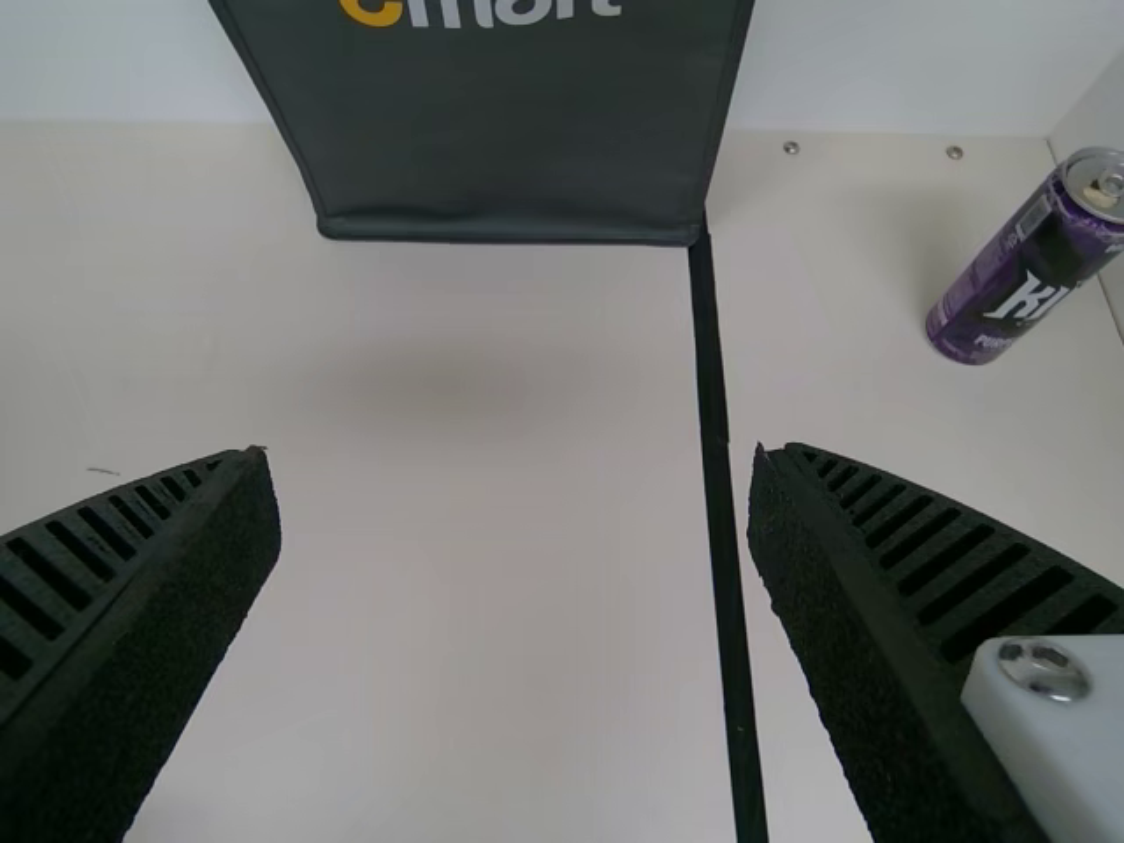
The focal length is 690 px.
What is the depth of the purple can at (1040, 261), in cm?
40.1
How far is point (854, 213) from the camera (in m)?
0.56
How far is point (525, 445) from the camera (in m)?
0.47
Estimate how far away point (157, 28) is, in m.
0.52
